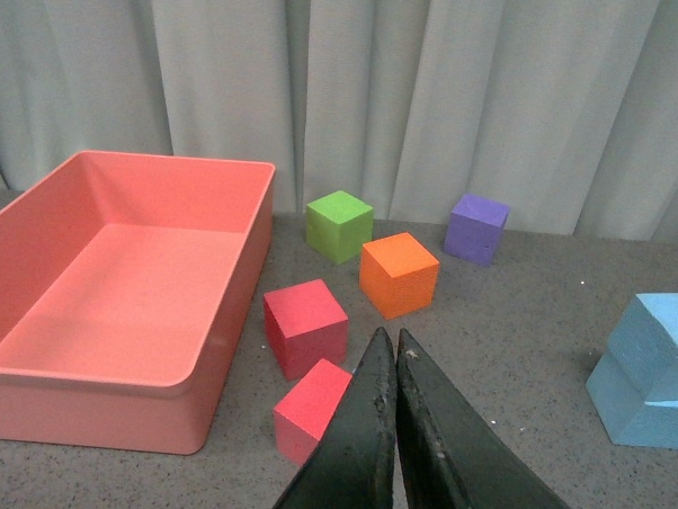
Q: Estimate the camera's range to the surface at x=576, y=15. Answer in cm. Roughly is fine.
A: 49 cm
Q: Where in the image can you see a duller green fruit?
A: I don't see the duller green fruit anywhere in the frame.
